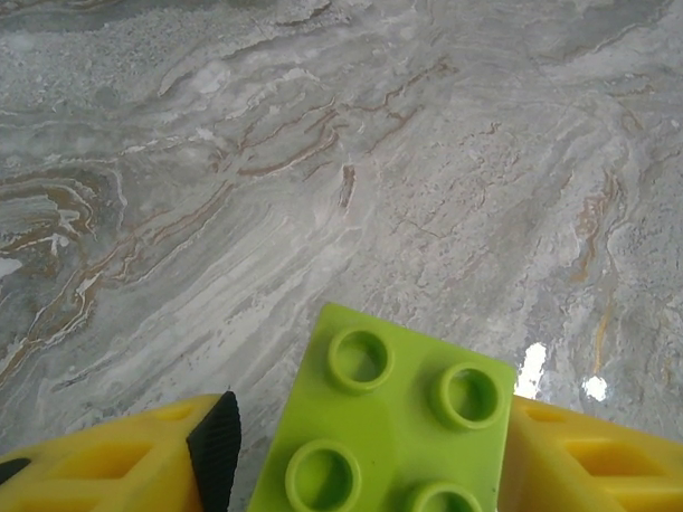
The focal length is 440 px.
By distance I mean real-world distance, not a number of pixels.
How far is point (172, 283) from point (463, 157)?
0.493 ft

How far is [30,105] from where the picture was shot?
0.667ft

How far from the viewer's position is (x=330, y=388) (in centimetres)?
6.2

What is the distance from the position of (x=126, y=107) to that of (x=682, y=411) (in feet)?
0.920

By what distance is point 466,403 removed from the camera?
64 millimetres

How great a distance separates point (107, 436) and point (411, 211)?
0.158 meters

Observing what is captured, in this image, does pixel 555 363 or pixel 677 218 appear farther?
pixel 677 218

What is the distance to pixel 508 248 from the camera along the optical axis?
0.201m

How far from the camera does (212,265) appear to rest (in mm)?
180

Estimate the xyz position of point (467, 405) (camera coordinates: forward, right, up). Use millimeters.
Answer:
(63, 18, -22)

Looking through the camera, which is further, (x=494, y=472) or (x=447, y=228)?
(x=447, y=228)

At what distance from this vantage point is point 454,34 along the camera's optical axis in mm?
263

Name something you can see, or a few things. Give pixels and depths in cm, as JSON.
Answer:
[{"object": "lime-green studded brick", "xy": [397, 432], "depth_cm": 6.0}]

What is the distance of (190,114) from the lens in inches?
8.35

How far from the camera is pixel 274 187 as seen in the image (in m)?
0.200

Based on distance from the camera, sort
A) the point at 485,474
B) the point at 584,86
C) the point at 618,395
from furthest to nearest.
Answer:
1. the point at 584,86
2. the point at 618,395
3. the point at 485,474

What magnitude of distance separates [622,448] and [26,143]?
23.6 cm

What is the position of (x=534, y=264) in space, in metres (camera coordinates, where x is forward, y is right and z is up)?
(0.199, 0.089, -0.004)
